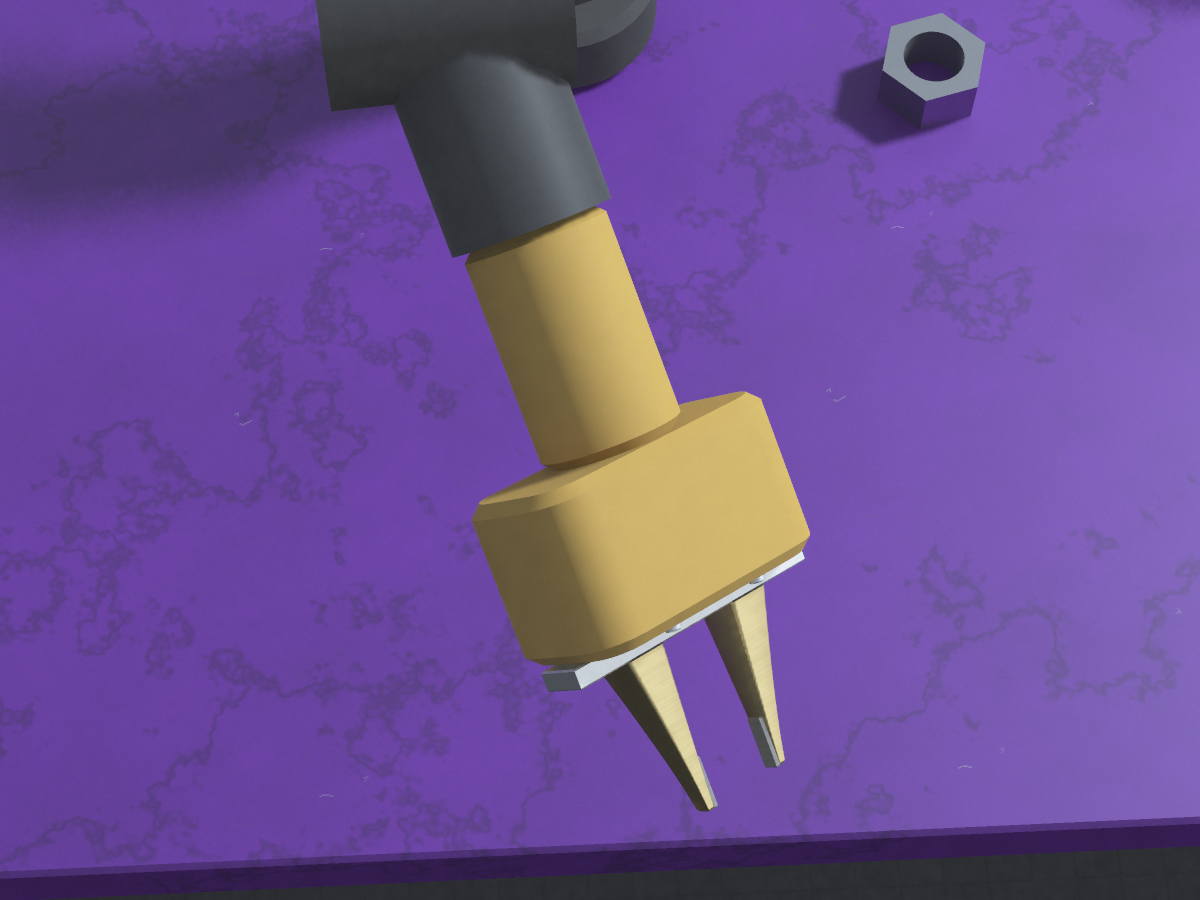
[request] Along the viewing direction, how far away is the nut at [941, 50]? Measure in centimeters.
[reply] 99.7 centimeters.
[request] Looking at this photo, what's the depth of the spot at [371, 110]? Measure in centimeters.
[reply] 99.2 centimeters.
[request] Camera distance of the spot at [129, 818]? Measure in centimeters.
[reply] 85.4 centimeters.
[request] Estimate, in the real 3D scene, the distance from the spot at [371, 110] to the nut at [941, 50]. Measure in centimeters.
[reply] 23.3 centimeters.
[request] distance from camera to the spot at [586, 262]? Measure in centimeters.
[reply] 65.8 centimeters.
[request] What's the camera's distance to the spot at [922, 48]? Measure in centimeters.
[reply] 99.7 centimeters.
